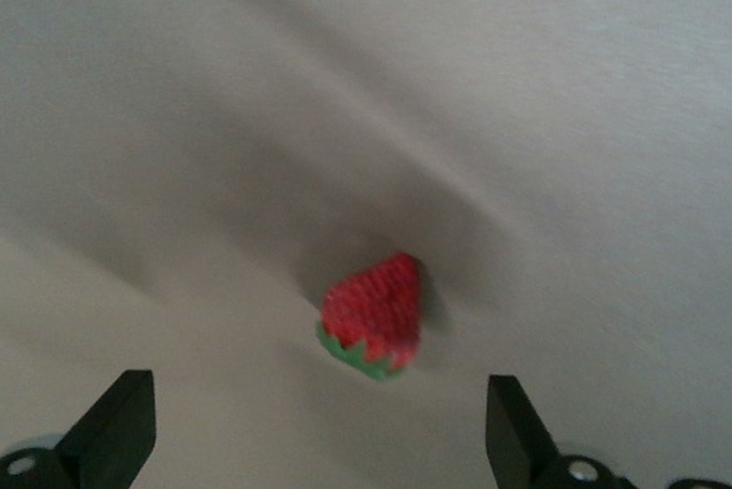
How should I move, left or right, to get my gripper in line with the small red strawberry?
Right.
Find the distance between the small red strawberry and the camera. [mm]
Approximately 162 millimeters.
In the image, to point at the small red strawberry, up or down for the end effector?
Up.
